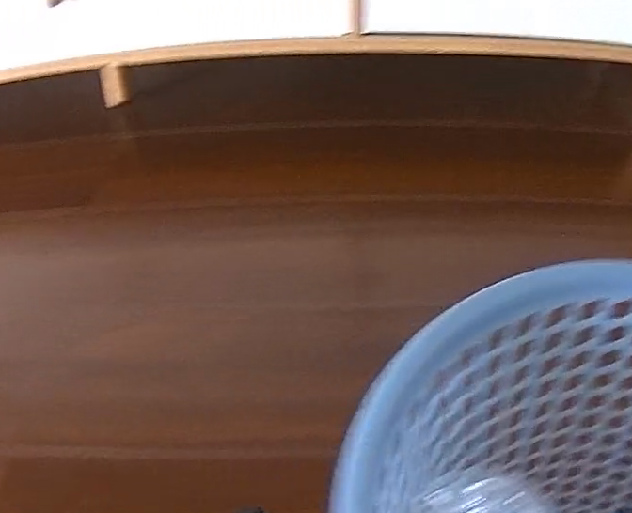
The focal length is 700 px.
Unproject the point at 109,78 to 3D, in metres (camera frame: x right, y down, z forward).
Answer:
(-0.272, -0.235, 0.873)

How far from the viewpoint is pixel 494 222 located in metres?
0.634

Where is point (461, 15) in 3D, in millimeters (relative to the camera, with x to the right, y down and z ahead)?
(132, -237, 648)

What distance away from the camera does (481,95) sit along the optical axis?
0.810 metres

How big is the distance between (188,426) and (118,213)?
0.282 meters

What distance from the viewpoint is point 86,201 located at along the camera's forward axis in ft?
2.369

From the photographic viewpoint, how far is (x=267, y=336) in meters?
0.553

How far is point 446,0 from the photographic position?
2.088 ft

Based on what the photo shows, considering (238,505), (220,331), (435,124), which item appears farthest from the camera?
(435,124)

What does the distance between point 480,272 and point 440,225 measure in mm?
71

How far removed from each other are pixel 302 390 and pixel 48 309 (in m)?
0.259

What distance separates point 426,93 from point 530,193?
0.717ft

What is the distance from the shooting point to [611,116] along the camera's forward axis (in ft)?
2.523

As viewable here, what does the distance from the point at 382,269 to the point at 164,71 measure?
0.500 meters

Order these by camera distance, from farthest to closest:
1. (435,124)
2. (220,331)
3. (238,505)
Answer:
(435,124)
(220,331)
(238,505)

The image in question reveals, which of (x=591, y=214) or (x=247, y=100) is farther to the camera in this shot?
(x=247, y=100)

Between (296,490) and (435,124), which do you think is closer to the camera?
(296,490)

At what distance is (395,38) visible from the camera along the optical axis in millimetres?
676

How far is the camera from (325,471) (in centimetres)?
45.7

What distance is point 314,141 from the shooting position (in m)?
0.759

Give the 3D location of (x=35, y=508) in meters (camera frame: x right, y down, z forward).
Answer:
(-0.208, 0.170, 0.455)

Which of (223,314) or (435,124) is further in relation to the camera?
(435,124)

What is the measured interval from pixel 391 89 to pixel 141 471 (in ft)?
1.790
